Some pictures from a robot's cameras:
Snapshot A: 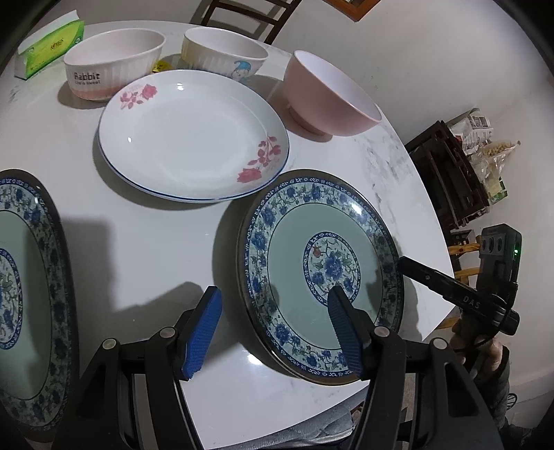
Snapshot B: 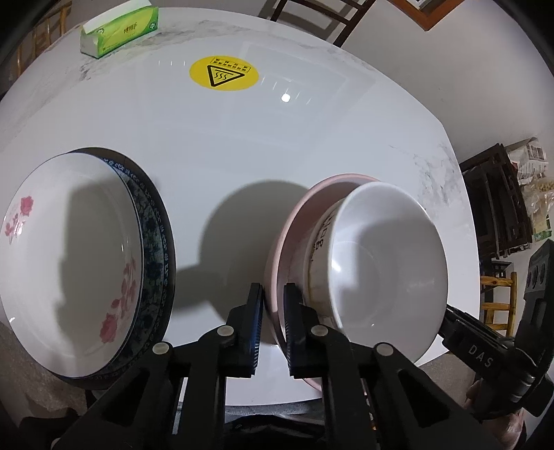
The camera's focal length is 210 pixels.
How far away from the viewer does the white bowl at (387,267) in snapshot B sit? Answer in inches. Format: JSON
{"result_in": 6.3}

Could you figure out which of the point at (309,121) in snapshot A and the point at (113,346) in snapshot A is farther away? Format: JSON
{"result": "point at (309,121) in snapshot A"}

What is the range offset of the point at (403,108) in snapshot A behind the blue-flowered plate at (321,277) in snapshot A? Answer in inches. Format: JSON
{"result_in": 44.3}

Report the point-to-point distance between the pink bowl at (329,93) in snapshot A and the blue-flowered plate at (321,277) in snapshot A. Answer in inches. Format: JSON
{"result_in": 7.3}

